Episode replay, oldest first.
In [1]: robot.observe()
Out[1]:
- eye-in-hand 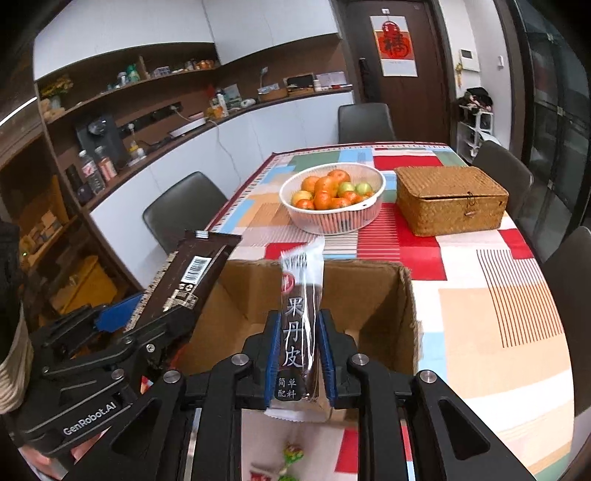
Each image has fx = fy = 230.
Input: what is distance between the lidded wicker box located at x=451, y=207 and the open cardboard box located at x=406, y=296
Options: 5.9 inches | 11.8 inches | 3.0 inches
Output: 11.8 inches
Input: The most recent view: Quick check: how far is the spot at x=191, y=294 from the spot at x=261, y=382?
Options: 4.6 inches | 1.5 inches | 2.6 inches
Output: 4.6 inches
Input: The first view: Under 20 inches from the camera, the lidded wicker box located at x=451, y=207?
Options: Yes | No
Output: Yes
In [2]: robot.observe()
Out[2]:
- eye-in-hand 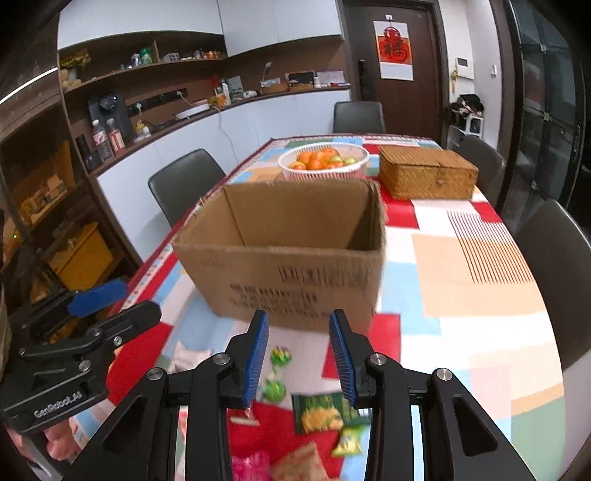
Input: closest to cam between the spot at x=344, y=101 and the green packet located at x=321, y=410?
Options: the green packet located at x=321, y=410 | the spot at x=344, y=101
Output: the green packet located at x=321, y=410
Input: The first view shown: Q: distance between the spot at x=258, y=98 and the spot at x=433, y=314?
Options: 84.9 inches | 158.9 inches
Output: 84.9 inches
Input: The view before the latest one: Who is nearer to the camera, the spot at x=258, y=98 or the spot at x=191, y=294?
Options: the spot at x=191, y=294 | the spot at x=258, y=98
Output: the spot at x=191, y=294
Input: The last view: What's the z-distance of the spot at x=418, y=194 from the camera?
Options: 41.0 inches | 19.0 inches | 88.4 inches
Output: 19.0 inches
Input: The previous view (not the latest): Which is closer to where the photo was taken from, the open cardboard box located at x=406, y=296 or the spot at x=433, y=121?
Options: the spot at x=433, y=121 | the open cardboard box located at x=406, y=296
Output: the open cardboard box located at x=406, y=296
